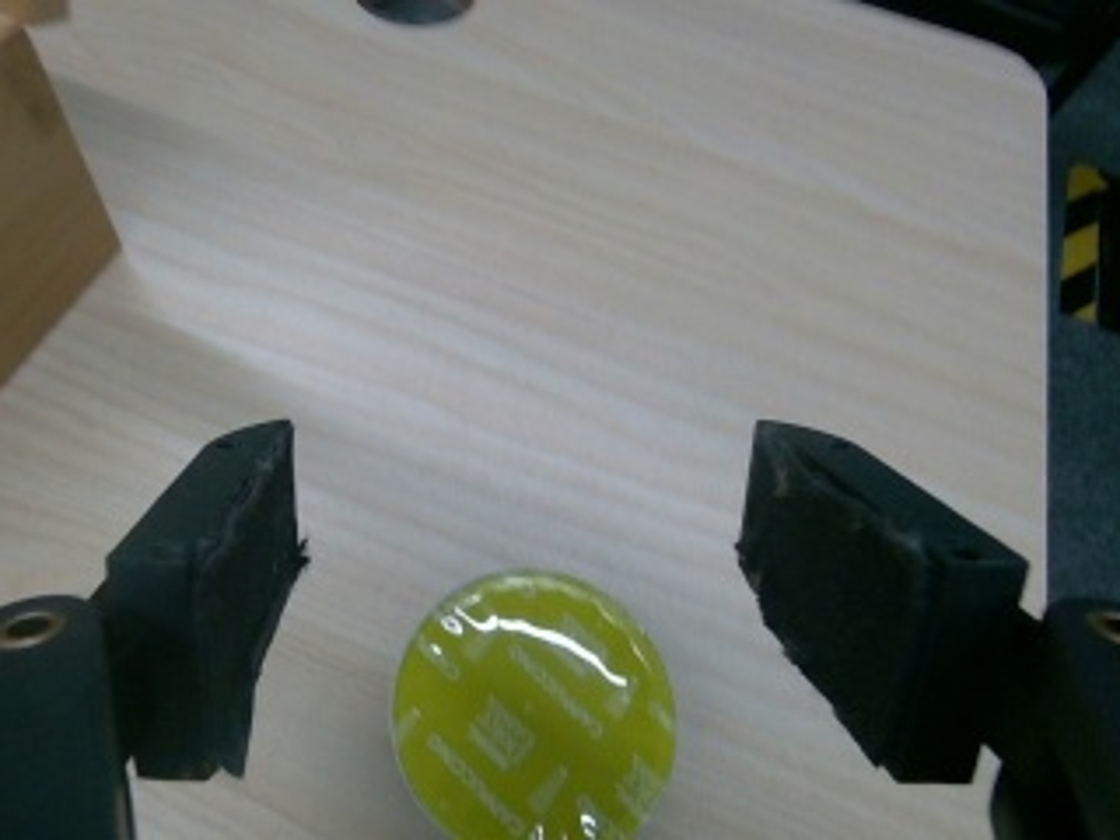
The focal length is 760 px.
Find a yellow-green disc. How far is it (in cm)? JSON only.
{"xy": [533, 733], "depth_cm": 13.7}
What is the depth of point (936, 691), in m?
0.07
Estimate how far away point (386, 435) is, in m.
0.20
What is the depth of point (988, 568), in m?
0.06
